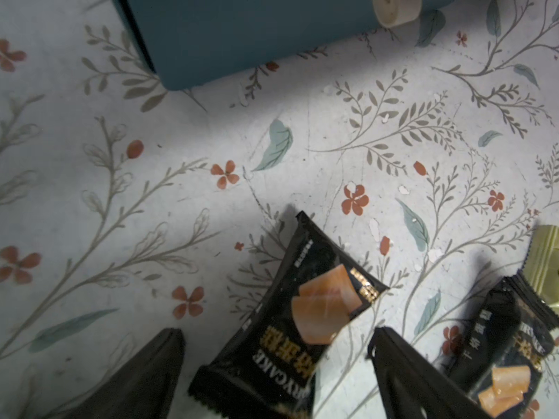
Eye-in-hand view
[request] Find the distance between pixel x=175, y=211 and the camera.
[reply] 4.0 inches
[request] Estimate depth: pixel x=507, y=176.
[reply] 5.9 inches
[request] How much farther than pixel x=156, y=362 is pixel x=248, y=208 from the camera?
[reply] 1.2 inches
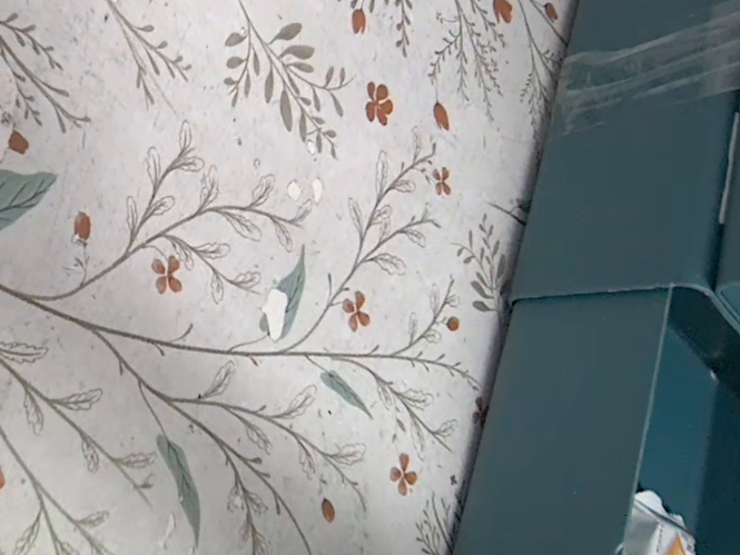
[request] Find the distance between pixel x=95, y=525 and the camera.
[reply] 7.8 inches
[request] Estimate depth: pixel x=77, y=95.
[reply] 8.1 inches
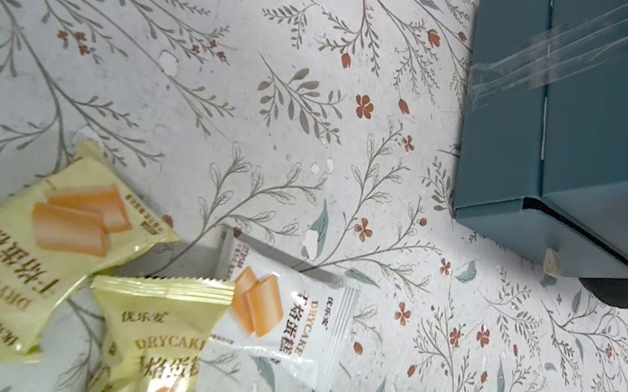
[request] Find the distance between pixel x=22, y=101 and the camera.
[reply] 7.7 inches
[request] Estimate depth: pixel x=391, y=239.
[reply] 11.2 inches
